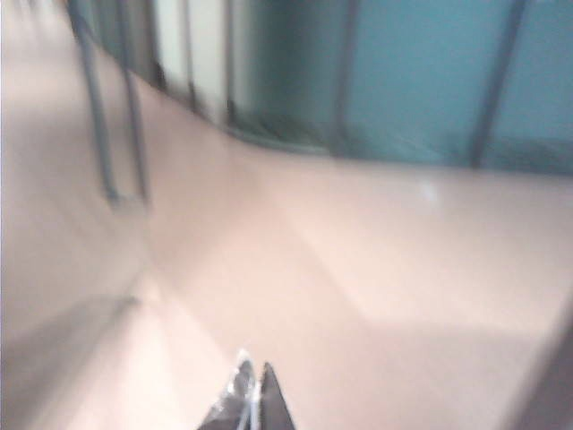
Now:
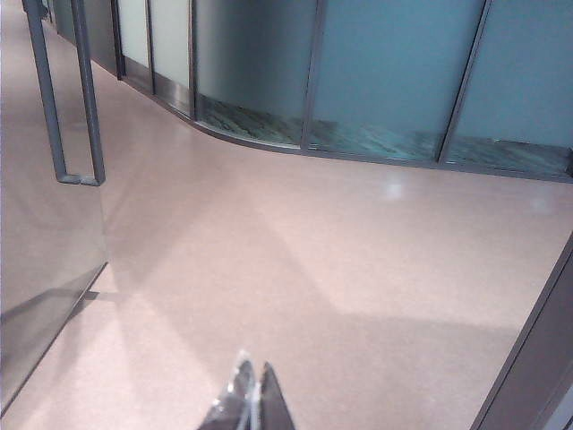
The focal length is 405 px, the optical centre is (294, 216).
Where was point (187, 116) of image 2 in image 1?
[219, 122]
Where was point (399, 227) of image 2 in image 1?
[429, 232]
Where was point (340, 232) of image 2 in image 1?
[369, 238]
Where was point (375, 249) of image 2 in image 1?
[404, 255]
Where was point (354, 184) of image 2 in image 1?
[383, 189]
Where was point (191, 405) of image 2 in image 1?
hidden
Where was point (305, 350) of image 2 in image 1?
[333, 356]
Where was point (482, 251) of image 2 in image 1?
[515, 256]
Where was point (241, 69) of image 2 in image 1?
[270, 76]
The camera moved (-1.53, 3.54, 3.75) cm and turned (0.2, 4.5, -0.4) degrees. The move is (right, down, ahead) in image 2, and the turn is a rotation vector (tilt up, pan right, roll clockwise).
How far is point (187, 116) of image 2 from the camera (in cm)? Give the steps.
Match in image 1: (219, 122)
Lens distortion: small
Without the rotation = (219, 122) rotated by (-0.2, -4.5, 0.4) degrees = (186, 121)
Parallax in y = 121 - 116 = 5 px, too small to triangulate
Estimated depth ≈ 286.2 cm
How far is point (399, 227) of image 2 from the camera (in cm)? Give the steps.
Match in image 1: (429, 232)
Lens distortion: small
Without the rotation = (429, 232) rotated by (-0.2, -4.5, 0.4) degrees = (394, 234)
Parallax in y = 234 - 227 = 7 px, too small to triangulate
Estimated depth ≈ 191.6 cm
